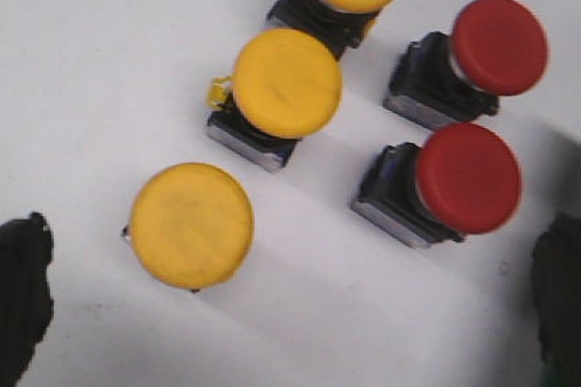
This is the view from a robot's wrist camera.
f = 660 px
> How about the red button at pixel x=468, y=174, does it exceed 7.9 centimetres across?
No
